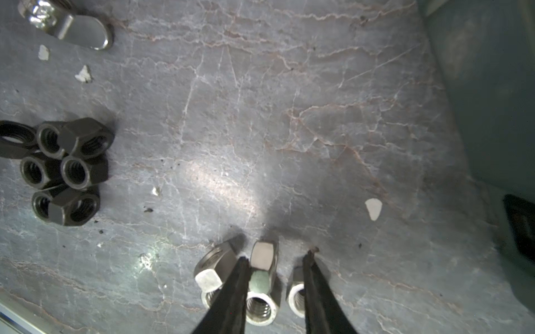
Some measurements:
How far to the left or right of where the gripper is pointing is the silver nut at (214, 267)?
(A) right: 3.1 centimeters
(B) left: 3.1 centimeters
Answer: (B) left: 3.1 centimeters
